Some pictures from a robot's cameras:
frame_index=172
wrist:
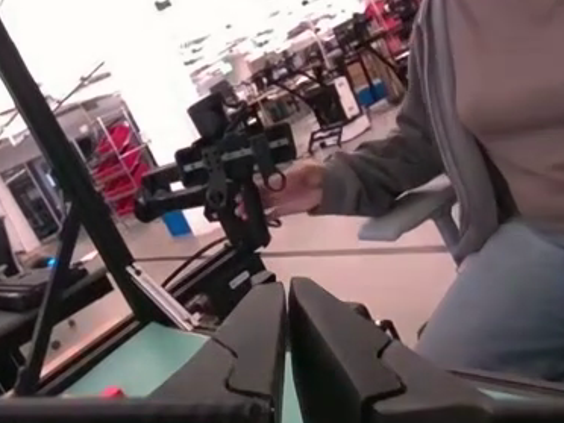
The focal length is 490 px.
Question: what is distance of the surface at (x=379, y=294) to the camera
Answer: about 2.01 meters

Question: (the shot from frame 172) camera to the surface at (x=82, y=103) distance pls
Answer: about 3.60 meters

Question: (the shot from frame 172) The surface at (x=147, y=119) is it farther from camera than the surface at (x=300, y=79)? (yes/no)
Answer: no

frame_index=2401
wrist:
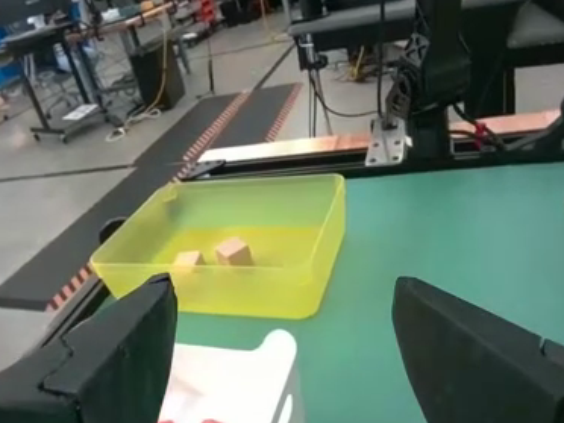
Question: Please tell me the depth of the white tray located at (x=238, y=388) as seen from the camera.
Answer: about 0.39 meters

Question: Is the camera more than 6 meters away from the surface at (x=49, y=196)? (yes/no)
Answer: no

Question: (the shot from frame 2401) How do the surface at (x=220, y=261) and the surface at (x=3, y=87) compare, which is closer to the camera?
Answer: the surface at (x=220, y=261)

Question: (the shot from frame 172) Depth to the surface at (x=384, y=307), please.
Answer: about 1.92 meters

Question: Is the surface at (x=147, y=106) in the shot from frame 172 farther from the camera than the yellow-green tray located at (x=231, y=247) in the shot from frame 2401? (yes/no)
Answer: yes

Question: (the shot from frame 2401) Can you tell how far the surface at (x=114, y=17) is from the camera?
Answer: about 4.43 meters

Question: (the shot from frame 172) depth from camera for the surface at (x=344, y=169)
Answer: about 0.70 meters

